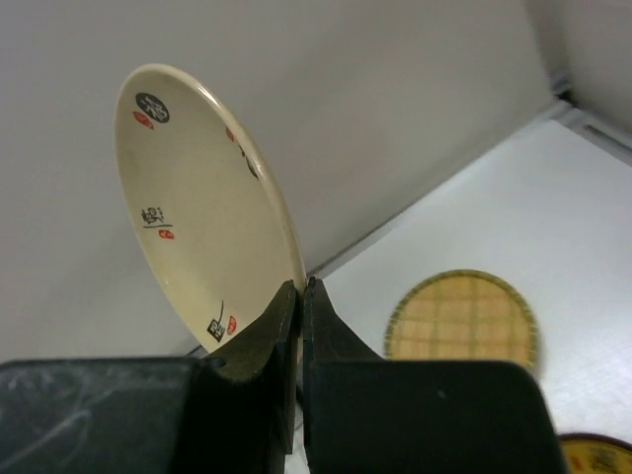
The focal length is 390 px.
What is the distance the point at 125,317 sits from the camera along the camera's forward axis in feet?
2.25

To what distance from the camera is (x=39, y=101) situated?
432 mm

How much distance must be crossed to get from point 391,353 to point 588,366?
208 millimetres

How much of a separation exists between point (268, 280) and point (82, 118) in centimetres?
40.8

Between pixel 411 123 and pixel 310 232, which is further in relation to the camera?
pixel 310 232

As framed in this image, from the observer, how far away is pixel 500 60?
0.51m

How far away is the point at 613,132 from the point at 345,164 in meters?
0.34

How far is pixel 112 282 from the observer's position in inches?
24.69

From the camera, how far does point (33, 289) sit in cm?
60.5

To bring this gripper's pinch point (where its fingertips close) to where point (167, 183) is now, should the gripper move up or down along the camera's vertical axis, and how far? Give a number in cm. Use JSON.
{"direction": "up", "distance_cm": 4.9}

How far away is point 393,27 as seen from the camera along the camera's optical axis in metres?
0.46

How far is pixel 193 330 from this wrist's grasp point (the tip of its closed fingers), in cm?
10.6

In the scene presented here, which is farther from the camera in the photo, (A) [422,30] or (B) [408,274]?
(B) [408,274]

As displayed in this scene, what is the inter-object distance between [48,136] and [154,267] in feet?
1.14

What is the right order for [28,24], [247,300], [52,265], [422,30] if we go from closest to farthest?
[247,300] → [28,24] → [422,30] → [52,265]

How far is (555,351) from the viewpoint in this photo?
15.50 inches

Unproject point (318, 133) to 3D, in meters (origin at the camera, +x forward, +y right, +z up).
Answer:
(0.532, 0.001, 0.145)

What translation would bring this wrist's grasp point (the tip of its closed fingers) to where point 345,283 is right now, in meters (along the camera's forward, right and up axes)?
(0.471, 0.048, -0.050)

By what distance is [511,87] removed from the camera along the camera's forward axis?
541 mm

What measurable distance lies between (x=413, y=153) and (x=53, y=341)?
2.278 feet

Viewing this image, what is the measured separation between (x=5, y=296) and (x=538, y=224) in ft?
2.55

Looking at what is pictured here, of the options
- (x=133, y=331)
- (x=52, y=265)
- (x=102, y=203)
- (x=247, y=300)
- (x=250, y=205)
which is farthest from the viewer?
(x=133, y=331)

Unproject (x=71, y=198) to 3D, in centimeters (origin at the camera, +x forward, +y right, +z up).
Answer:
(51.9, -33.1, 5.5)

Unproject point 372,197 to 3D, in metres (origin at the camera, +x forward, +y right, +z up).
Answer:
(0.617, 0.086, 0.068)

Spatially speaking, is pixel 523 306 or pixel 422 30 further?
pixel 422 30

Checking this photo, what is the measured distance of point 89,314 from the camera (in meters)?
0.66

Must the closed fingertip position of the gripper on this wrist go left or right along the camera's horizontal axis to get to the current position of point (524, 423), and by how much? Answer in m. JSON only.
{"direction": "right", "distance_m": 0.021}
